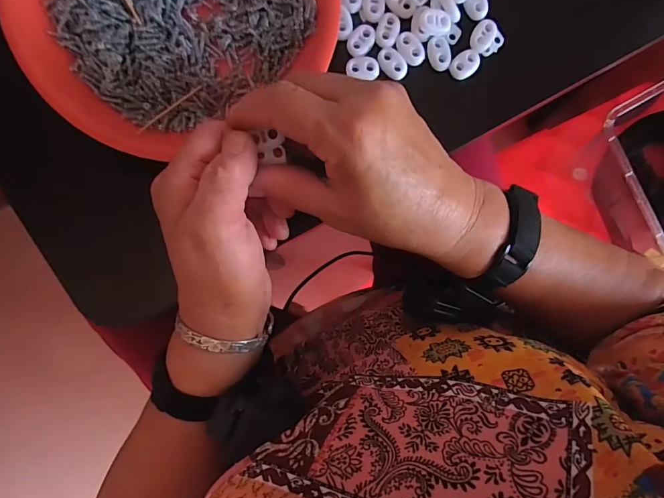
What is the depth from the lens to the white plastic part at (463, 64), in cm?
27.8
